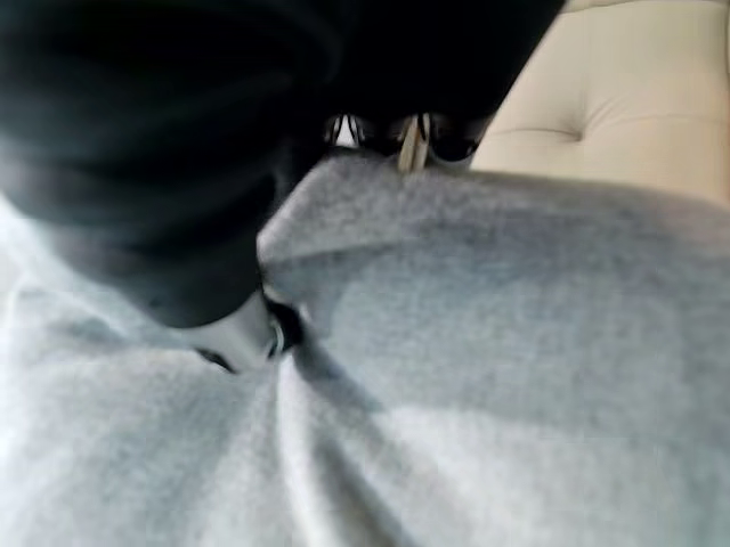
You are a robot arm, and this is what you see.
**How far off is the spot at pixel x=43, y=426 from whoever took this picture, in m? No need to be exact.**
About 0.09 m

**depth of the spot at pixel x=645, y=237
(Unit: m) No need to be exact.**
About 0.08 m

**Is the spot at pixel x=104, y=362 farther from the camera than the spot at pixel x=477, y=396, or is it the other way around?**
The spot at pixel x=104, y=362

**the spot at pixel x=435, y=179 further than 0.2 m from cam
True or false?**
False

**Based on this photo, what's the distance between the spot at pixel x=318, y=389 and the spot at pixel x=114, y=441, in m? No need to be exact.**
About 0.05 m

